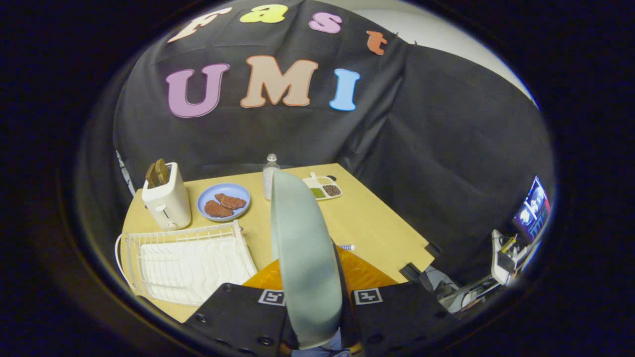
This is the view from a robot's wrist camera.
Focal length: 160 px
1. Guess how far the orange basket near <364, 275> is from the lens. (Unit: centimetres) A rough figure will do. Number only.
8
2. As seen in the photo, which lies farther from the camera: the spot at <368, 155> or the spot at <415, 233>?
spot at <368, 155>
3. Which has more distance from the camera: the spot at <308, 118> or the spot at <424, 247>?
spot at <308, 118>
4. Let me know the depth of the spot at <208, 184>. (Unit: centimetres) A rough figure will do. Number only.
62
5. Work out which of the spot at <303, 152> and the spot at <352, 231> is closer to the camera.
spot at <352, 231>
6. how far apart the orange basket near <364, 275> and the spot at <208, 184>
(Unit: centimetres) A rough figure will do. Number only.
77
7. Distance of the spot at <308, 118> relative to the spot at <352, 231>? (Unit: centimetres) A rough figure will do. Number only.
71
